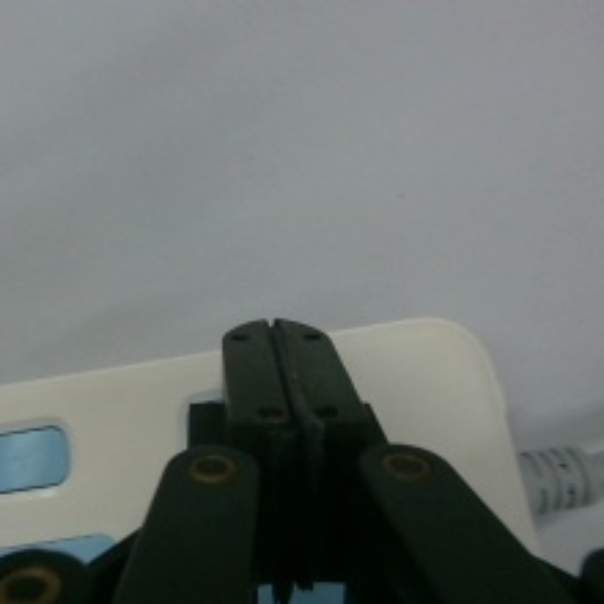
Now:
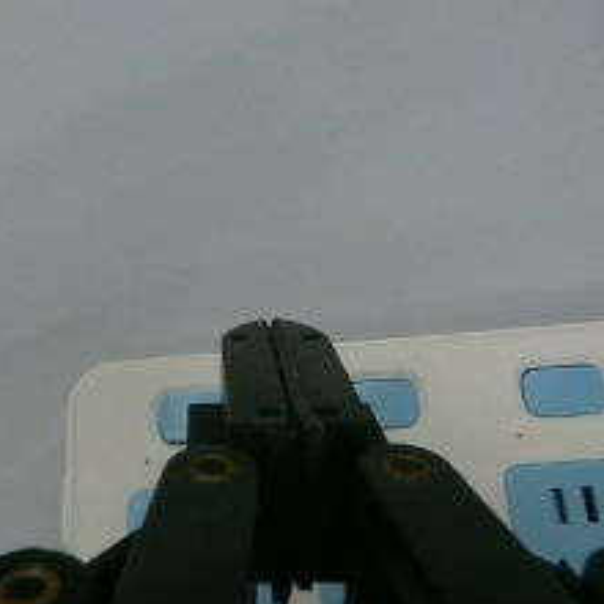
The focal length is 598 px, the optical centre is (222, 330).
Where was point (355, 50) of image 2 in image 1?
[79, 27]
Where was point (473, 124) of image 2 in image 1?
[206, 105]
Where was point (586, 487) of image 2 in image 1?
hidden
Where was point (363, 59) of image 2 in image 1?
[88, 36]
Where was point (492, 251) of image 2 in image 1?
[224, 251]
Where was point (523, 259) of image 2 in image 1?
[257, 258]
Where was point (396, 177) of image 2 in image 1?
[120, 172]
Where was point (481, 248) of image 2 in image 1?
[212, 249]
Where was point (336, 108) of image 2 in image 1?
[55, 97]
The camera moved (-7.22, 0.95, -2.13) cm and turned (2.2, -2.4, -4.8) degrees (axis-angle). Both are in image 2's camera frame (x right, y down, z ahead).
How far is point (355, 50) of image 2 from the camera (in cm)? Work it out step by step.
In image 1: (79, 27)
Lens distortion: small
Corrected for the turn = (79, 27) rotated by (-2.2, 2.4, 4.8) degrees = (132, 48)
Shift in x = 132 - 355 = -223 px
Pixels from centre = 132 - 222 = -90 px
Depth = (focal length * move right - pixels from centre * move ahead) / shift = (598 * (-7.22) - (-90) * (-2.13)) / (-223) = (-4317.56 - 191.7) / (-223) = -4509.26 / (-223) = 20.2 cm
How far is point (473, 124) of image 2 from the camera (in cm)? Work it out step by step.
In image 1: (206, 105)
Lens distortion: small
Corrected for the turn = (206, 105) rotated by (-2.2, 2.4, 4.8) degrees = (249, 131)
Shift in x = 249 - 473 = -224 px
Pixels from centre = 249 - 222 = 27 px
Depth = (focal length * move right - pixels from centre * move ahead) / shift = (598 * (-7.22) - 27 * (-2.13)) / (-224) = (-4317.56 - (-57.51)) / (-224) = -4260.05 / (-224) = 19.0 cm
